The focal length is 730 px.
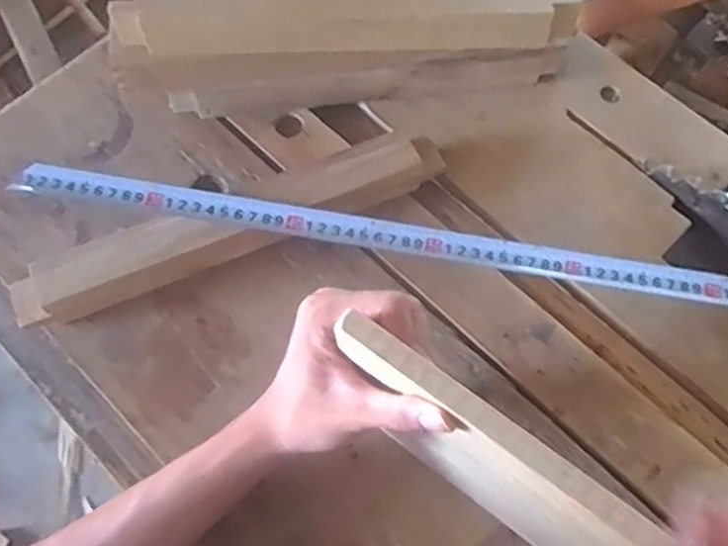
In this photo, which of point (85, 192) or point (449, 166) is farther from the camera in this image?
point (449, 166)

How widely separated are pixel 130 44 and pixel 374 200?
0.21m

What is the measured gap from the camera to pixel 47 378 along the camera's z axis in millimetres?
529

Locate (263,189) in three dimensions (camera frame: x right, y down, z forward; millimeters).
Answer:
(-73, -61, 538)

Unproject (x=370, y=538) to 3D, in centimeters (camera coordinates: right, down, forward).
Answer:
(0.4, 16.9, 46.6)

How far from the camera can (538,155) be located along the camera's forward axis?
57.8 cm

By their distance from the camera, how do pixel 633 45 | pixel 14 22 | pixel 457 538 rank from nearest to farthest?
pixel 457 538, pixel 633 45, pixel 14 22

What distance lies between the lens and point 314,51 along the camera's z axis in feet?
1.77

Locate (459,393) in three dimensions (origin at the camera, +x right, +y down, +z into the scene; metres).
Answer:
(0.045, 0.056, 0.343)

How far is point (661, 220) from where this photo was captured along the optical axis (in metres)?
0.55

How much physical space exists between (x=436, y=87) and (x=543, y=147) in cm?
9.9

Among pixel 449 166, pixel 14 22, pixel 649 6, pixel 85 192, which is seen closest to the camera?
pixel 85 192

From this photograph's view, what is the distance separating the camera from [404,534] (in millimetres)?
468

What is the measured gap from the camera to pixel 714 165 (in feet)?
1.87

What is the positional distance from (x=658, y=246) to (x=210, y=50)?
36.3 cm

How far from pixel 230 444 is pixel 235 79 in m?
0.28

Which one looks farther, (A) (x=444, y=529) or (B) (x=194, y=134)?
(B) (x=194, y=134)

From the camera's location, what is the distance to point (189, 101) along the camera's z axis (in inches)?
22.76

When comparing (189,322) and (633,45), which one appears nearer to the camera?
(189,322)

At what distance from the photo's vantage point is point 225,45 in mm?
530

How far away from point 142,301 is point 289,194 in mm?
131

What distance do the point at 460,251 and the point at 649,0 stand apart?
315mm

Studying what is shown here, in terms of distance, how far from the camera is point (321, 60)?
55.3 centimetres
